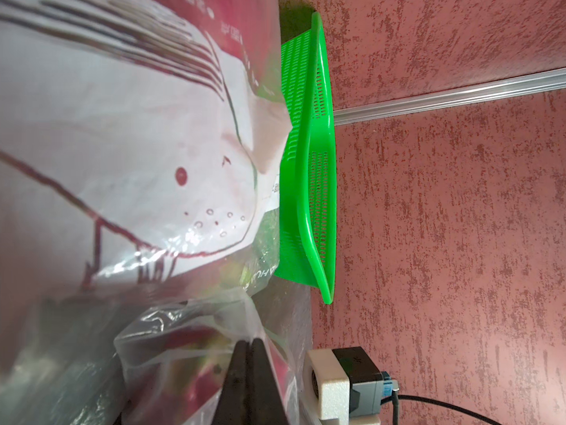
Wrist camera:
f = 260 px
How far is the spot at pixel (x=538, y=42) from the spot at pixel (x=315, y=109) (centimetres)? Tell me briefly.
Around 43.3 cm, point to point.

How far is the spot at pixel (x=104, y=9) from the spot at pixel (x=401, y=222) (centimetres)? Tell me briefly.
Around 82.2 cm, point to point.

How far is the spot at pixel (x=422, y=189) from the spot at pixel (x=207, y=95) (centimetres)? Tell me briefly.
Around 79.8 cm, point to point.

